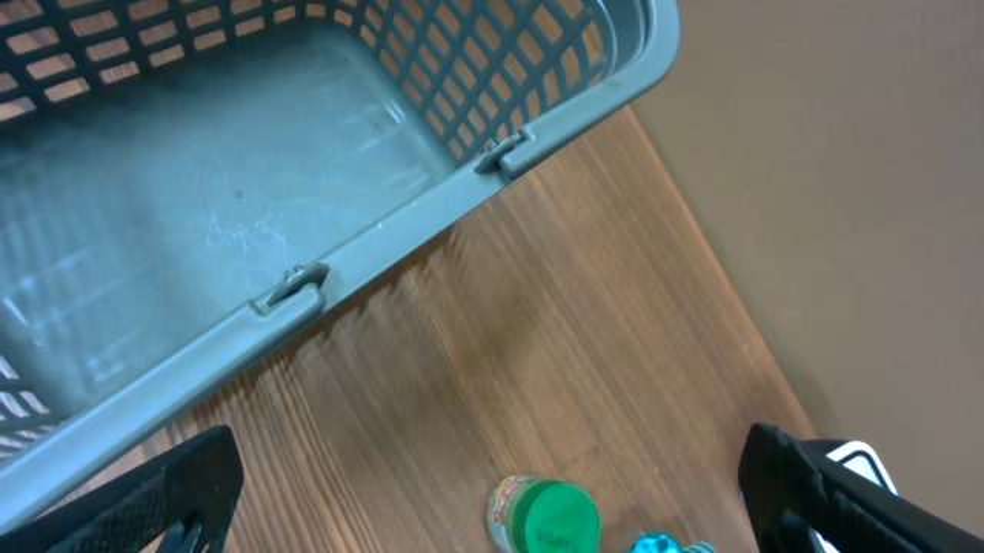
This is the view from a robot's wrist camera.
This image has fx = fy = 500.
Q: moving the gripper right: does that increase its distance from the green lid?
A: Nope.
Q: Going by the photo, to move the green lid to where the grey plastic basket @ <248, 137> is, would you go right or left?
A: Left.
Q: After a forward step of 70 centimeters, would the gripper's fingertips sit beyond the grey plastic basket @ <248, 137>?
A: Yep.
Q: do the fingertips overshoot the green lid when the gripper goes 10 centimeters forward?
A: Nope.
Q: Which direction in the image, down or up, should the grey plastic basket @ <248, 137> be moved toward the green lid?
A: Down.
